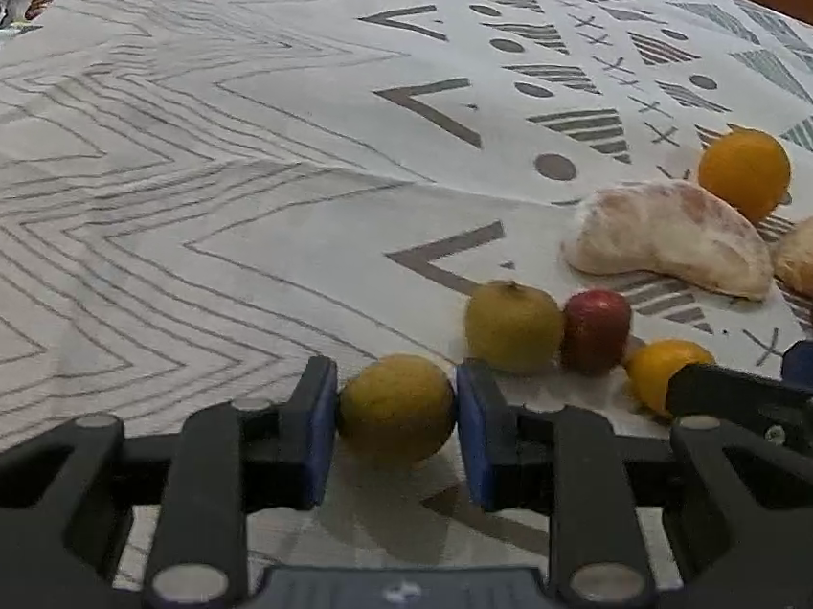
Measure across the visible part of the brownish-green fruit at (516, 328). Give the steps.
True span ≈ 2.8 cm
Edges: (466, 312), (561, 342)
Apparent span = √((561 - 466)² + (342 - 312)²) = 100 px
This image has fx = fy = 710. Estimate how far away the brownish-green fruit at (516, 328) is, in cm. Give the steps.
Distance = focal length × true span / apparent span = 710 × 2.8 / 100 = 19.9 cm
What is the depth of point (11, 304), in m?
0.175
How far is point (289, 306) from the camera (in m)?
0.199
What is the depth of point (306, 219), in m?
0.229
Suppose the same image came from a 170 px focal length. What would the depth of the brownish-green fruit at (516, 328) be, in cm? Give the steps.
Distance = focal length × true span / apparent span = 170 × 2.8 / 100 = 4.8 cm
